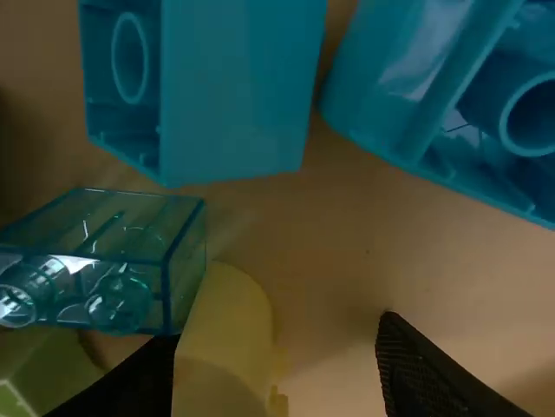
For this image, determine the depth of the spot at (457, 137). Measure in millimetres. A rough figure will do. Just the number.

71

Let me know whether the spot at (307, 82) is farther from the camera than 140 millimeters. Reply YES or NO.

NO

Given 100 millimeters, is the spot at (45, 48) nearer the camera than that? Reply YES or NO.

YES

Is the spot at (310, 381) farther from the camera than the spot at (322, 146)? Reply YES or NO.

YES

Compute the depth of the spot at (367, 334) in camera coordinates. Measure in millimetres. A rough figure will do. Just the number.

97

